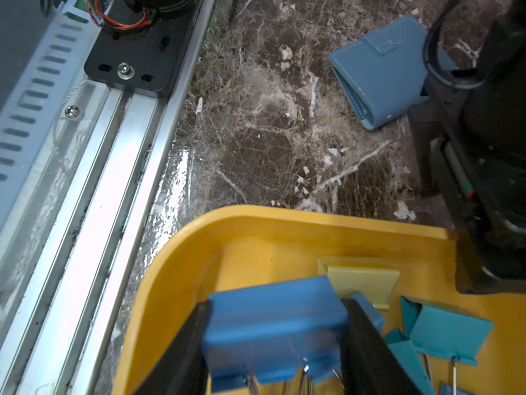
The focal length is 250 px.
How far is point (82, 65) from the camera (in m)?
0.21
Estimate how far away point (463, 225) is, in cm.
11.3
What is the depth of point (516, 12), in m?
0.09
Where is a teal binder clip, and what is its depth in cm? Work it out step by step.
Location: (447, 333)
Edge pixels: (435, 356), (448, 306)
Size in pixels = sqrt((448 - 435)^2 + (356 - 306)^2) = 52 px
Real size: about 3.4 cm
Depth = focal length * real size / size in pixels = 250 * 3.4 / 52 = 16.3 cm
